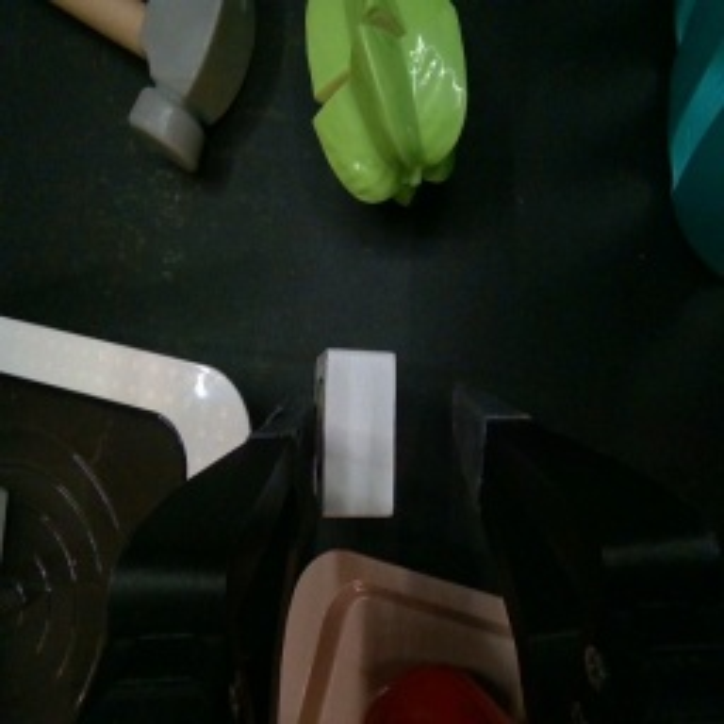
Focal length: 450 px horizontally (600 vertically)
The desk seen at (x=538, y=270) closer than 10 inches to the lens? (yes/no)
Yes
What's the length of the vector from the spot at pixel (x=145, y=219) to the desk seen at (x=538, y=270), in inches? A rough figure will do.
Somewhere around 6 inches.
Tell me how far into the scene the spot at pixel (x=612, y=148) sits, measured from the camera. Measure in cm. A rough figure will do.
Around 15 centimeters.
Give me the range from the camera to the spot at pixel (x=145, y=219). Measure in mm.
180 millimeters, roughly.
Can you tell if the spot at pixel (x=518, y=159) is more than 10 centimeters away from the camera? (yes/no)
Yes
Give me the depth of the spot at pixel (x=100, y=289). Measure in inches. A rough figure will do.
Close to 7 inches.
